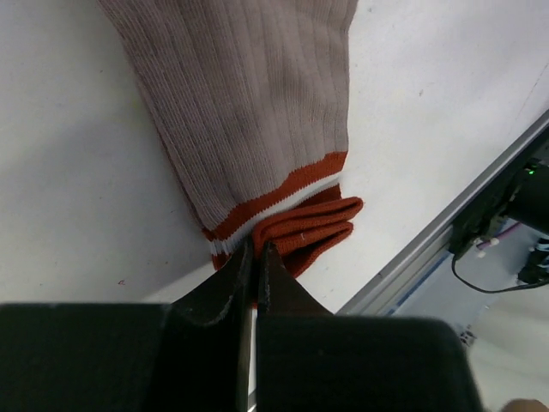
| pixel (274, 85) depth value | 118 mm |
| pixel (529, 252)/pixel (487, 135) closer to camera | Pixel (487, 135) |
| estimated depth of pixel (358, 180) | 189 mm |
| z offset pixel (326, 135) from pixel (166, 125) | 42 mm |
